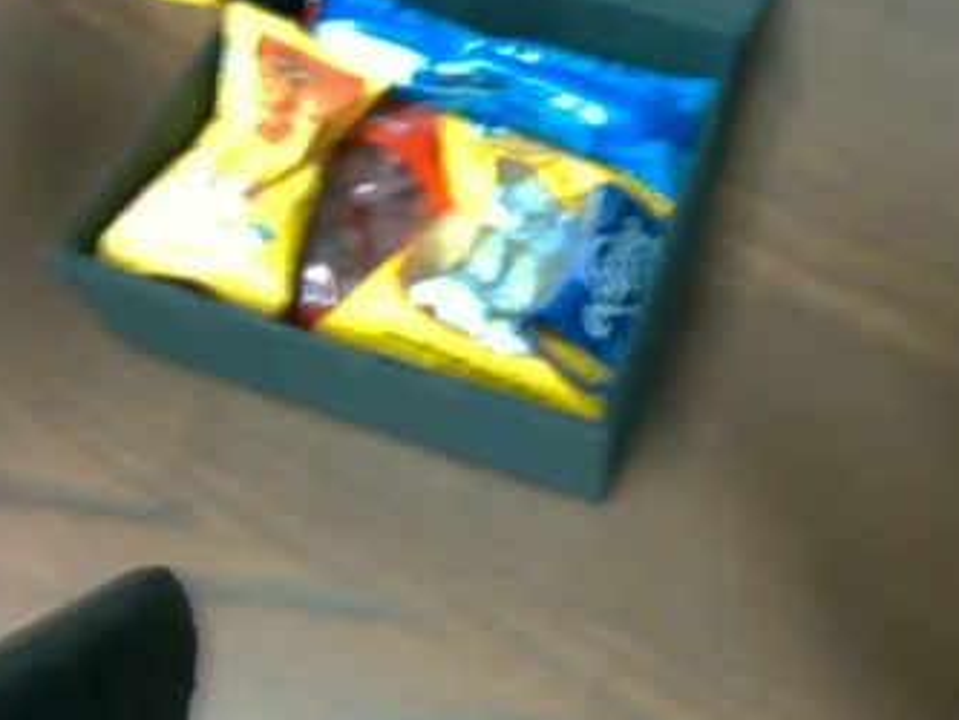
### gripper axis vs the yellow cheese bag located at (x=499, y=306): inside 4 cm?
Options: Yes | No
No

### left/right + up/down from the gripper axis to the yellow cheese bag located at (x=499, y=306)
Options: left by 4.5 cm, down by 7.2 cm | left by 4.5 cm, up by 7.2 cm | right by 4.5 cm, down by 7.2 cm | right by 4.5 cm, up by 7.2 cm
left by 4.5 cm, down by 7.2 cm

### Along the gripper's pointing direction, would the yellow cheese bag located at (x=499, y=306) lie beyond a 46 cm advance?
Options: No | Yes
No

